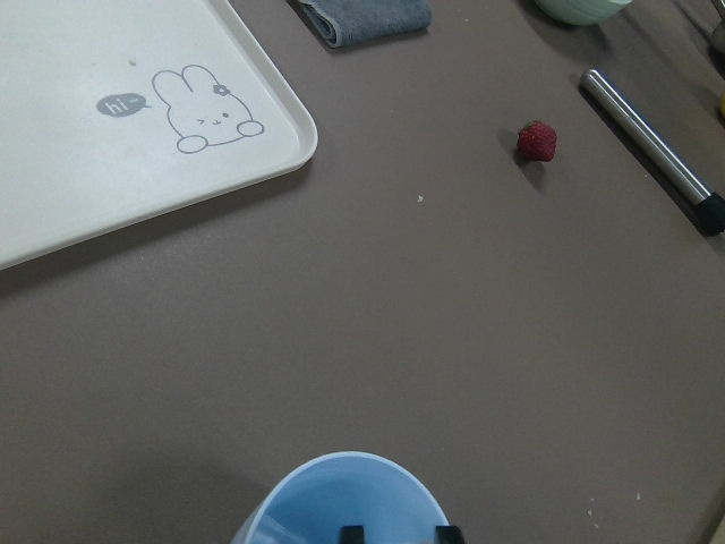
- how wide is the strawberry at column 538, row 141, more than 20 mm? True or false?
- True.
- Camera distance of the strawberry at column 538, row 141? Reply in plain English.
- Measured from the camera, the strawberry at column 538, row 141 is 42.5 cm away.
